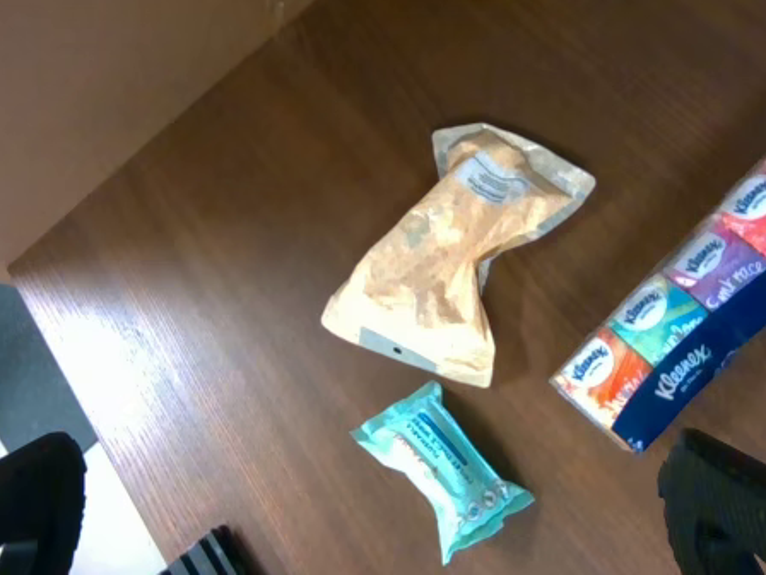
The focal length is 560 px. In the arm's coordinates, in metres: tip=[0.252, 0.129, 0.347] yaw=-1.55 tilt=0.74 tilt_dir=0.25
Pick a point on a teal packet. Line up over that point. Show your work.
Teal packet: at (411, 437)
Where the gripper would land: (484, 428)
Gap right in the image ≈ -0.051 m
Gap up in the image ≈ -0.006 m
Image right, in the arm's axes = (cos(yaw), sin(yaw)) = (cos(-1.55), sin(-1.55)) = (0.021, -1.000)
Image up, in the arm's axes = (-sin(yaw), cos(yaw)) = (1.000, 0.021)
Move = gap right * image right + gap up * image up = -0.051 * (0.021, -1.000) + (-0.006) * (1.000, 0.021) = (-0.007, 0.051) m
Target = tip + move = (0.252, 0.129) + (-0.007, 0.051) = (0.245, 0.180) m
Length of the move = sqrt((-0.007)^2 + 0.051^2) = 0.051 m
Lined up before the move (within 0.02 m)? 0.051 >= 0.02, so no
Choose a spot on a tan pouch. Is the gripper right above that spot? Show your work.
Tan pouch: at (402, 310)
Where the gripper would land: (484, 428)
Gap right in the image ≈ -0.061 m
Gap up in the image ≈ 0.091 m
Image right, in the arm's axes = (cos(yaw), sin(yaw)) = (cos(-1.55), sin(-1.55)) = (0.021, -1.000)
Image up, in the arm's axes = (-sin(yaw), cos(yaw)) = (1.000, 0.021)
Move = gap right * image right + gap up * image up = -0.061 * (0.021, -1.000) + 0.091 * (1.000, 0.021) = (0.090, 0.063) m
Target = tip + move = (0.252, 0.129) + (0.090, 0.063) = (0.342, 0.192) m
Length of the move = sqrt(0.090^2 + 0.063^2) = 0.110 m
Lined up (within 0.02 m)? 0.110 >= 0.02, so no
